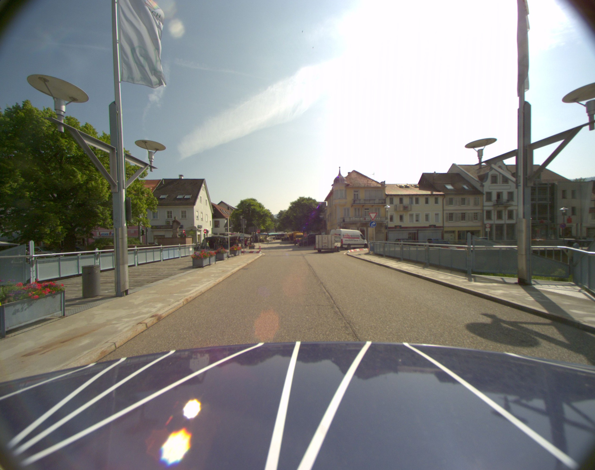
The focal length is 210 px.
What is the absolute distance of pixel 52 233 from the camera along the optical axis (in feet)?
51.1

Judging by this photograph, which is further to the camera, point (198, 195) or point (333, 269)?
point (198, 195)

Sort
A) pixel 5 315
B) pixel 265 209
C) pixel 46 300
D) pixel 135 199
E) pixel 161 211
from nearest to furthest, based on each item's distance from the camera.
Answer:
pixel 5 315, pixel 46 300, pixel 135 199, pixel 161 211, pixel 265 209

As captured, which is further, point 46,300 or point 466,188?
point 466,188

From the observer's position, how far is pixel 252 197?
4391 cm

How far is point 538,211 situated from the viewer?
41328 millimetres

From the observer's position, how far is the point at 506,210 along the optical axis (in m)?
39.1

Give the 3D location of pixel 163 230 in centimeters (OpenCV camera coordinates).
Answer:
(-2234, -107, 3453)

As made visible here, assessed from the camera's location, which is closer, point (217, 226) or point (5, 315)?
point (5, 315)

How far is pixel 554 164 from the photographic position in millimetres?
5009

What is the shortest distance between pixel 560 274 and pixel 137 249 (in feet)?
79.6

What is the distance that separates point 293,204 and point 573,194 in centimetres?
5474

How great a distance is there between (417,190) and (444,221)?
7585 mm

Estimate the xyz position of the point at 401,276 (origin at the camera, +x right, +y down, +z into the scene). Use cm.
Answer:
(413, 158, 838)

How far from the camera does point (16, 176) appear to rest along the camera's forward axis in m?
14.3

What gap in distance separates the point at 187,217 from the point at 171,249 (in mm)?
19077

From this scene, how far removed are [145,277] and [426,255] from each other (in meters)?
12.4

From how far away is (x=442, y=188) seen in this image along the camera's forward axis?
39.5 m

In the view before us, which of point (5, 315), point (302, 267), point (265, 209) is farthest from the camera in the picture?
point (265, 209)

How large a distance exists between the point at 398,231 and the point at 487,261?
32.7 m

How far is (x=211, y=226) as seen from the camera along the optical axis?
44621mm

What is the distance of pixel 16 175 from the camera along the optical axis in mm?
14257

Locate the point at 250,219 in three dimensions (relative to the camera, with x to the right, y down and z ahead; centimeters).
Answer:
(-923, -337, 3986)
